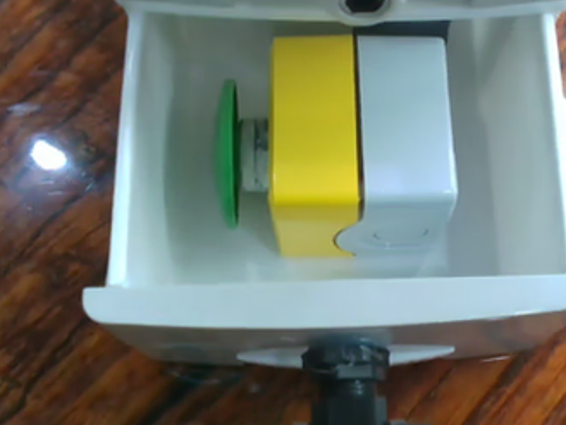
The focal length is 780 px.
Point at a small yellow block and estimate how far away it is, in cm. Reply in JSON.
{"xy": [312, 124], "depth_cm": 26.8}
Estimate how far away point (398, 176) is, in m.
0.265
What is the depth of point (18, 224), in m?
0.341
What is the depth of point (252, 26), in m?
0.310
